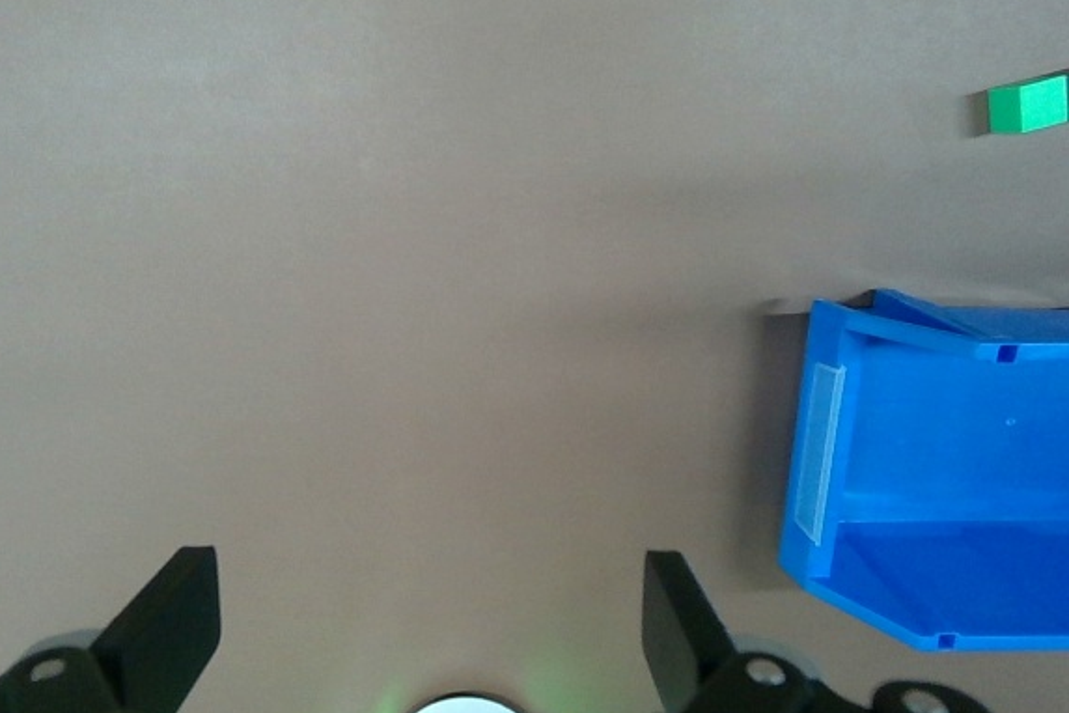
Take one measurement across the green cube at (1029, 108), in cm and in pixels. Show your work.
Physical size ≈ 3.6 cm
Edge pixels: (1024, 83), (1033, 128)
Size in the image = √((1033 − 1024)² + (128 − 83)²) = 46 px
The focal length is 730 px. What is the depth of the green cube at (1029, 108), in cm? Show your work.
Distance from the camera = focal length × physical size ÷ size in the image = 730 × 3.6 ÷ 46 = 57.1 cm
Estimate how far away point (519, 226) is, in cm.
59.7
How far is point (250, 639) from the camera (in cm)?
69.4
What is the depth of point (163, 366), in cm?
62.6
